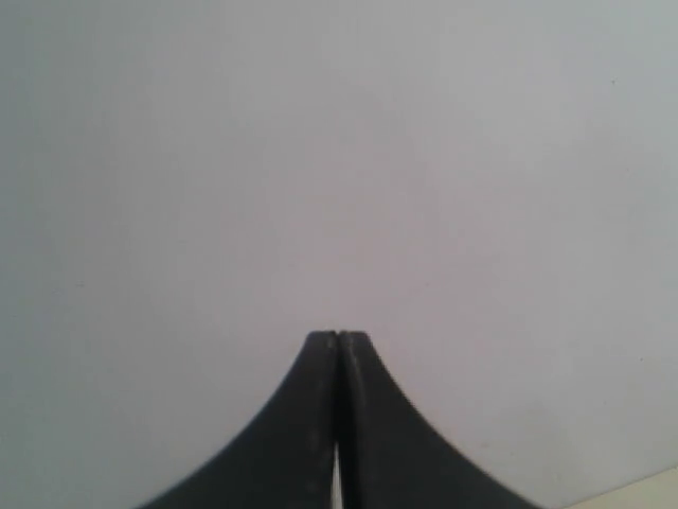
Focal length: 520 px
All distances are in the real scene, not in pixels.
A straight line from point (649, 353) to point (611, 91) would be 33.3 centimetres long.
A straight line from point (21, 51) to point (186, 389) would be 43.2 centimetres long.
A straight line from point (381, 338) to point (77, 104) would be 44.8 centimetres long.
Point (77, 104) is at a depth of 59.6 centimetres.
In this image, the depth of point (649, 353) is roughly 67.1 centimetres.
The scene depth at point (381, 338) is 64.7 centimetres.
